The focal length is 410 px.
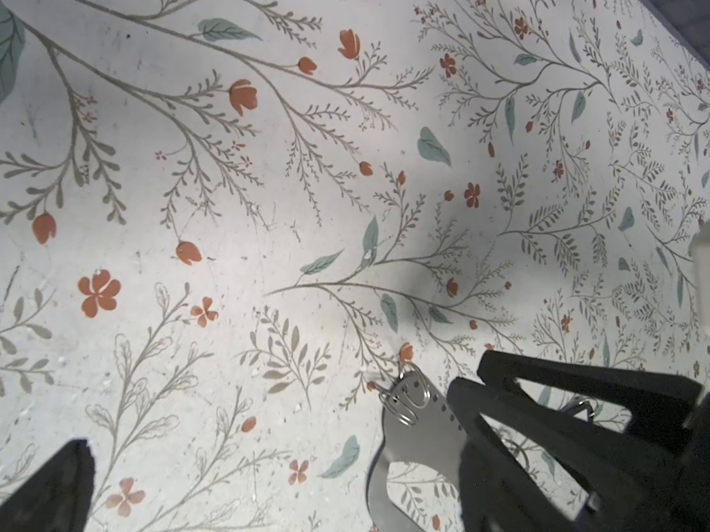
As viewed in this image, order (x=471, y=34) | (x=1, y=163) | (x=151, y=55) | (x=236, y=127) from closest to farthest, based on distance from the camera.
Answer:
(x=1, y=163) < (x=151, y=55) < (x=236, y=127) < (x=471, y=34)

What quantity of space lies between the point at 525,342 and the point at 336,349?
17.1 cm

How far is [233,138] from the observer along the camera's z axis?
7.24 inches

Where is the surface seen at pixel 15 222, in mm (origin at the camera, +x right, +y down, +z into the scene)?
(-125, -14, 130)

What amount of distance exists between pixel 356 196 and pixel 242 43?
0.315ft

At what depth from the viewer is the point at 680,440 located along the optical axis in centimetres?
19.9

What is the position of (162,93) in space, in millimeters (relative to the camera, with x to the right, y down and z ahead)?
(-84, -70, 162)

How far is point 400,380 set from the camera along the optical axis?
25.7 centimetres

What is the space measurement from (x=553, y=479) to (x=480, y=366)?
18.0 cm

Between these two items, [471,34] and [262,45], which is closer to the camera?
[262,45]

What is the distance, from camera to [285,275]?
206 mm

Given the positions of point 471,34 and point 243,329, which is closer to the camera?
point 243,329

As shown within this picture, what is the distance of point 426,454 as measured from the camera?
274 millimetres

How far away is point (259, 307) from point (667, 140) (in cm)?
48.7

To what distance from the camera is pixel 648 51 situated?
0.460 meters

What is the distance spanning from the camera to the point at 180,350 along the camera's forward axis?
6.83 inches

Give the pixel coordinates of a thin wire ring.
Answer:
[406, 399]

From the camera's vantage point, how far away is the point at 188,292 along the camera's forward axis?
174 mm
